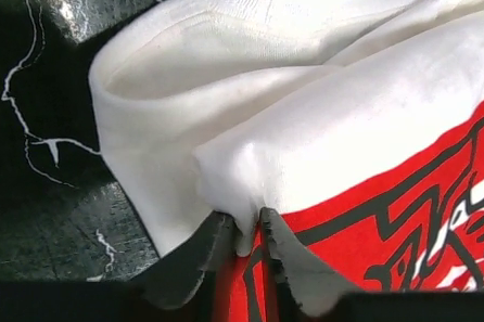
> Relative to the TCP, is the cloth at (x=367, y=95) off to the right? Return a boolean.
true
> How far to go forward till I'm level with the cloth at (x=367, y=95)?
4 centimetres
